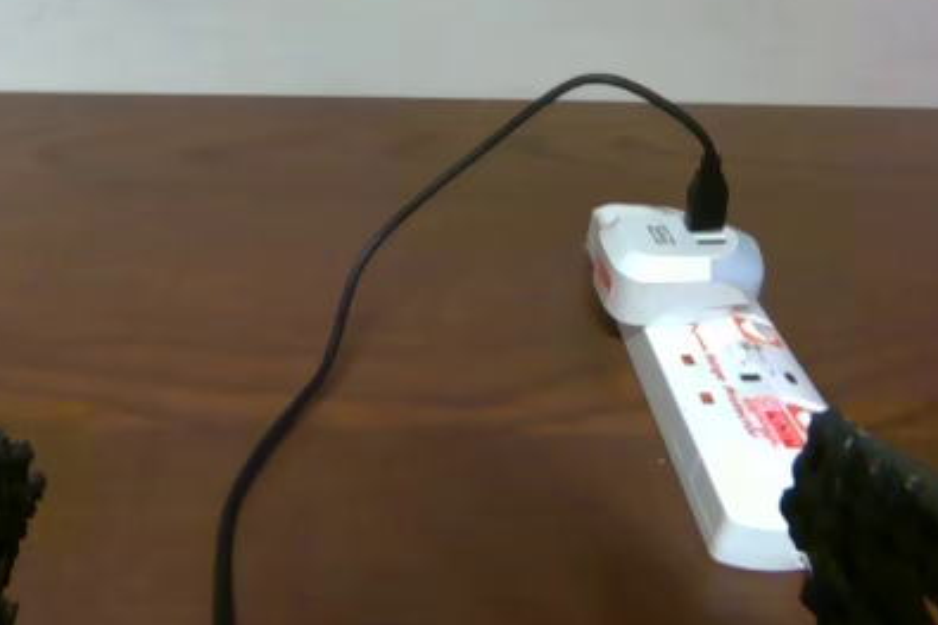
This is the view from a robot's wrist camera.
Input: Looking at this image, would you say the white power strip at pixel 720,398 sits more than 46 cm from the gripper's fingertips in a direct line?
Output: No
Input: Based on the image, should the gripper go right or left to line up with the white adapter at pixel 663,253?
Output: Right
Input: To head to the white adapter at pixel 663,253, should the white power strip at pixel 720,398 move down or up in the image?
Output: Up
